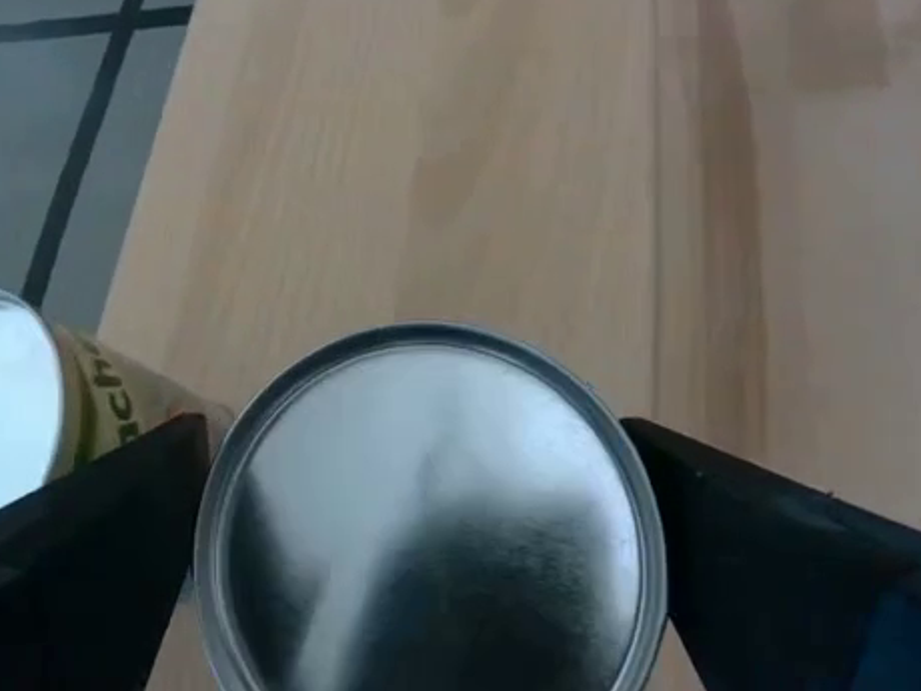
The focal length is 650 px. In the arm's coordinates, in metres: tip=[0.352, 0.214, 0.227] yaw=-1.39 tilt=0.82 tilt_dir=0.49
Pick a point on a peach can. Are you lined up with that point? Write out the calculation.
Peach can: pixel (427, 511)
Going straight down, the gripper lands at: (426, 452)
Offset right in the image ~ 0.002 m
Offset up in the image ~ -0.012 m
Image right, in the arm's axes = (cos(yaw), sin(yaw)) = (cos(-1.39), sin(-1.39)) = (0.180, -0.984)
Image up, in the arm's axes = (-sin(yaw), cos(yaw)) = (0.984, 0.180)
Move = offset right * image right + offset up * image up = 0.002 * (0.180, -0.984) + (-0.012) * (0.984, 0.180) = (-0.011, -0.004) m
Target = tip + move = (0.352, 0.214) + (-0.011, -0.004) = (0.341, 0.210) m
Length of the move = sqrt((-0.011)**2 + (-0.004)**2) = 0.012 m
Lined up (within 0.02 m)? 0.012 < 0.02, so yes
